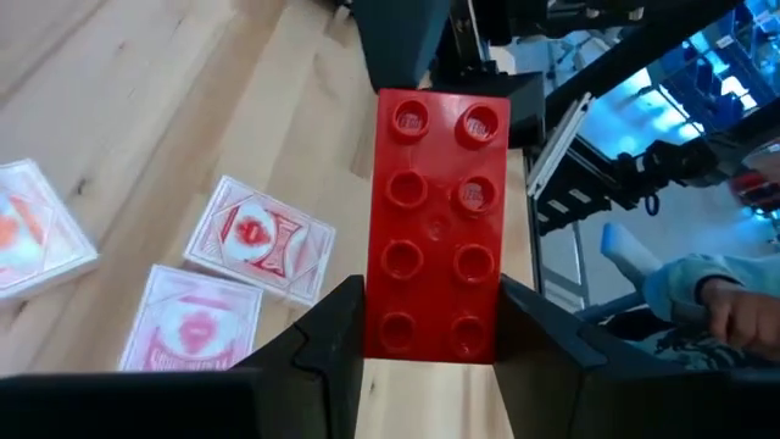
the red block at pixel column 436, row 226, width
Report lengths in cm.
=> about 3.2 cm
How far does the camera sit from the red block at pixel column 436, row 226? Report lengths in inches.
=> about 3.7 in
